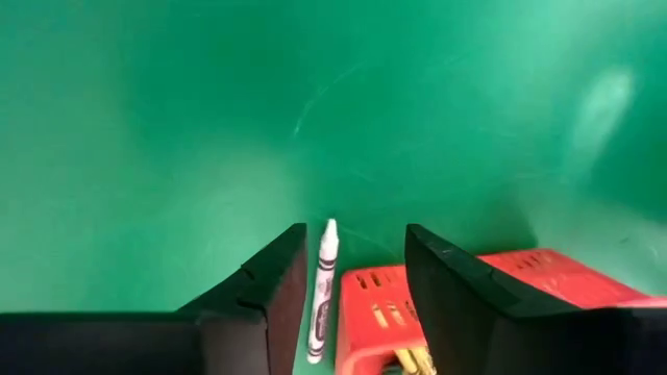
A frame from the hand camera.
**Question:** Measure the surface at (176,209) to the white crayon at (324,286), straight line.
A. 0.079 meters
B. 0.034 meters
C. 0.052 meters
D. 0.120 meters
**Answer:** A.

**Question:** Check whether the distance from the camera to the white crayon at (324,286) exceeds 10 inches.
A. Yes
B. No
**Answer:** B.

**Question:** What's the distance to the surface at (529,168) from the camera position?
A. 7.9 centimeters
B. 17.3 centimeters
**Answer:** B.

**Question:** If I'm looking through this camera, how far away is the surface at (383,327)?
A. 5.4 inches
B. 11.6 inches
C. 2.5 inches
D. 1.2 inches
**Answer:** A.

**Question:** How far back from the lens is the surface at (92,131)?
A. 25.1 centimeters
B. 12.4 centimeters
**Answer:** B.

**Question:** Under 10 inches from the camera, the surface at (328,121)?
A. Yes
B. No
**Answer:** A.

